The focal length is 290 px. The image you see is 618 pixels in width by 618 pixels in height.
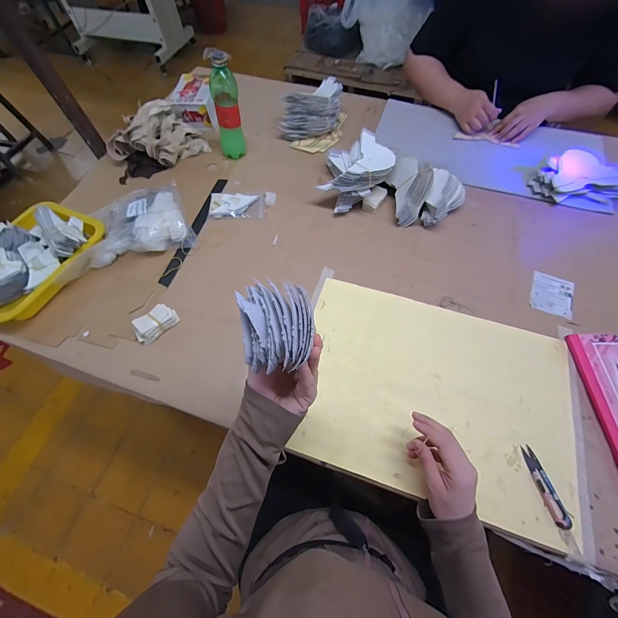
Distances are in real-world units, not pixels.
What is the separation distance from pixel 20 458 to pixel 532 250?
169.2 cm

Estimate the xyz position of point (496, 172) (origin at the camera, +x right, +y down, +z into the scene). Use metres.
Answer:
(0.463, -0.335, 0.703)

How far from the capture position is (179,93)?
0.741 m

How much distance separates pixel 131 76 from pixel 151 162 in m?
1.958

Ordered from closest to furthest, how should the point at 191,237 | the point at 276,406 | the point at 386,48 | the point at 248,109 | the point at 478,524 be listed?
the point at 276,406
the point at 478,524
the point at 191,237
the point at 248,109
the point at 386,48

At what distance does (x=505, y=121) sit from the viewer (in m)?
0.721

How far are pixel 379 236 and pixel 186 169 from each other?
49.1 cm

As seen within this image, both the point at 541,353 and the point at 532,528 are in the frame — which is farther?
the point at 541,353

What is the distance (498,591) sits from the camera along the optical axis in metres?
0.337

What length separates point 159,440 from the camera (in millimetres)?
1059

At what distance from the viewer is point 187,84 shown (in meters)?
0.761

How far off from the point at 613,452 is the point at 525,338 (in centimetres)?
19.0

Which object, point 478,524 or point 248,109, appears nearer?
point 478,524

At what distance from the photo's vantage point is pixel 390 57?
1.881 m

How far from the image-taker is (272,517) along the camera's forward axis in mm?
550

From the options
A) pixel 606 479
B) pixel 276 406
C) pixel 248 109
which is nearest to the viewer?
pixel 276 406

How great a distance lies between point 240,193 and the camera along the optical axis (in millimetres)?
658

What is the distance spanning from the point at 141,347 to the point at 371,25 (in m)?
2.400

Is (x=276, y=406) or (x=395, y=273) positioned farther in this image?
(x=395, y=273)

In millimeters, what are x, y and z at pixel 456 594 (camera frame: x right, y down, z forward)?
(180, 349, 348)

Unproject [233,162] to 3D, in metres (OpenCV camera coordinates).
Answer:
(-0.188, -0.366, 0.714)

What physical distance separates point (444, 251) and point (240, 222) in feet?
1.455

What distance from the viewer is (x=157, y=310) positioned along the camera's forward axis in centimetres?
50.7
